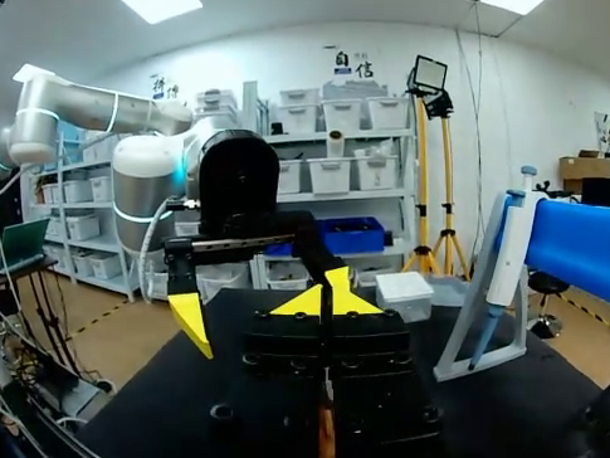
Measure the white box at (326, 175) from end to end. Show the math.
Real size ≈ 24.8 cm
Endpoints: (311, 175), (349, 175)
Size in pixels = 349 - 311 = 38 px
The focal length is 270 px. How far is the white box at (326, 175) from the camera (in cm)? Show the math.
Depth = focal length · real size / size in pixels = 270 · 24.8 / 38 = 176.2 cm
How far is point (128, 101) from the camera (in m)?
0.478
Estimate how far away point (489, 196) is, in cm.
234.1
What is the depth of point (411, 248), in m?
1.867
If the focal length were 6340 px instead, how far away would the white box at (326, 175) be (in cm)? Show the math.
Depth = focal length · real size / size in pixels = 6340 · 24.8 / 38 = 4137.7 cm
